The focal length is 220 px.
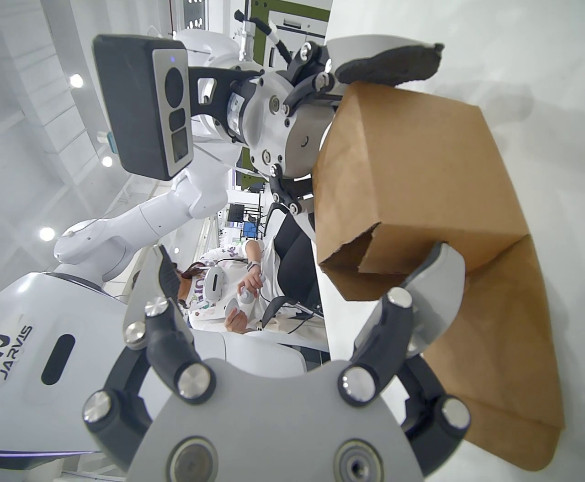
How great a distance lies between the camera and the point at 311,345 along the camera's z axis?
1.956 feet

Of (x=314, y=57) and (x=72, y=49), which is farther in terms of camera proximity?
(x=72, y=49)

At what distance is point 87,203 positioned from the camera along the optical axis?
13.206 ft

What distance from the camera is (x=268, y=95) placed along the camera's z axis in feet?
0.49

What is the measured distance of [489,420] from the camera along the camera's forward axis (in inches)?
3.68

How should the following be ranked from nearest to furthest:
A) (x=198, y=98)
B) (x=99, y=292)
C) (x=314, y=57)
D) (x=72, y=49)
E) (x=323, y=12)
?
1. (x=314, y=57)
2. (x=198, y=98)
3. (x=99, y=292)
4. (x=323, y=12)
5. (x=72, y=49)

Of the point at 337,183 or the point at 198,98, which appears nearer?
the point at 337,183

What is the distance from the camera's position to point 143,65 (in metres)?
0.09

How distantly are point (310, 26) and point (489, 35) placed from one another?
1.44m

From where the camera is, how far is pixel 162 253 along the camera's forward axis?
0.10 meters

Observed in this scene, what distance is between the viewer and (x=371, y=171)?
0.09 metres

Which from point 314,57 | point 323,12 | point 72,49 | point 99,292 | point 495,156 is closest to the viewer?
point 495,156

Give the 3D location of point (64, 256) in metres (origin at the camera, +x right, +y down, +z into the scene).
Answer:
(-0.458, 0.060, 0.410)

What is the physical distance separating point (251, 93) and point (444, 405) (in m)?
0.20

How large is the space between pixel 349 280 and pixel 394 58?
117 mm

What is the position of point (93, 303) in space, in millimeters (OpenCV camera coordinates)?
(-339, 133, 355)

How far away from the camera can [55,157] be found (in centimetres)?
337.7

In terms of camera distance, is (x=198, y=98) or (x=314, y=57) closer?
(x=314, y=57)

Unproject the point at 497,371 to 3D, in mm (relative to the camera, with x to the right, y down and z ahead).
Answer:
(102, 71, 94)

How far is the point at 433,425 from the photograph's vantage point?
0.06 m

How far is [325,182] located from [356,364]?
9.9cm

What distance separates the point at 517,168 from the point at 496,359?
0.09m

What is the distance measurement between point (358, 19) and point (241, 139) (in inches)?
9.74
